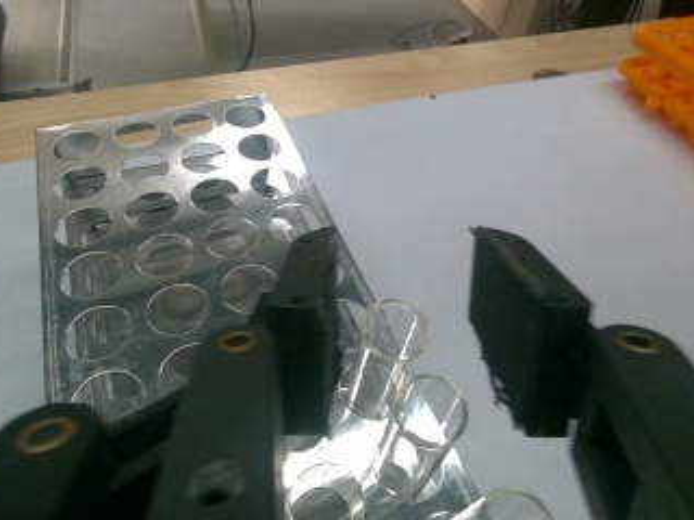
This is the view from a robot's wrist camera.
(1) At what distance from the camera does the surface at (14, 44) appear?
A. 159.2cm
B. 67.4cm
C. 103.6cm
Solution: A. 159.2cm
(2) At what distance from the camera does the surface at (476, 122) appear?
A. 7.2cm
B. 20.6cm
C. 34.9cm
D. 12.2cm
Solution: C. 34.9cm
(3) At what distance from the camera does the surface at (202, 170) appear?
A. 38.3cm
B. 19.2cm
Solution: B. 19.2cm
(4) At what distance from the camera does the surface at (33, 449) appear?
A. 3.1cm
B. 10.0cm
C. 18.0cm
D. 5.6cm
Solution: D. 5.6cm
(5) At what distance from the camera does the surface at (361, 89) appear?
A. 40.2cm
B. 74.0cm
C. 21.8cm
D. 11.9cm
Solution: A. 40.2cm
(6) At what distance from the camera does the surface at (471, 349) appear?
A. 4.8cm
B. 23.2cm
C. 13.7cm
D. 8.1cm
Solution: B. 23.2cm
